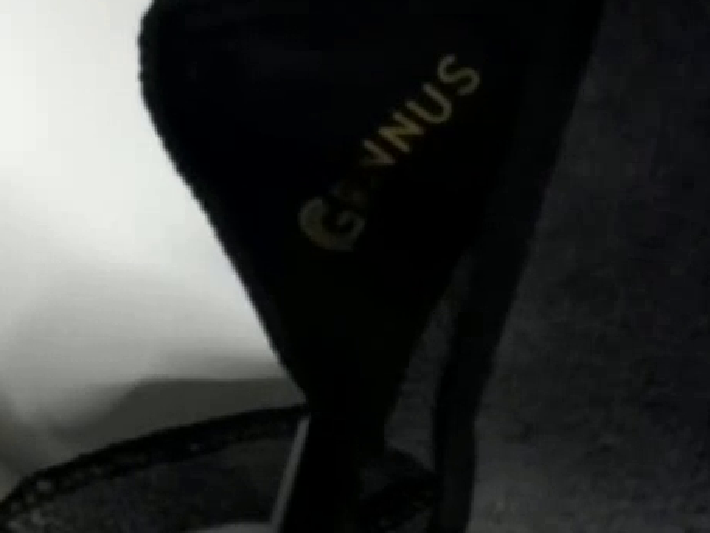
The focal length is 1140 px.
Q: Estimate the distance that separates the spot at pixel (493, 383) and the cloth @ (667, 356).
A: ~2.4 cm
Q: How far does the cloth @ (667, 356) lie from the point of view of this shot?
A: That's 15.4 cm.
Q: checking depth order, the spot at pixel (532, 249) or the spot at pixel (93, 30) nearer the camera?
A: The spot at pixel (532, 249), by the look of it.
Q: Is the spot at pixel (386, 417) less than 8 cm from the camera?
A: no
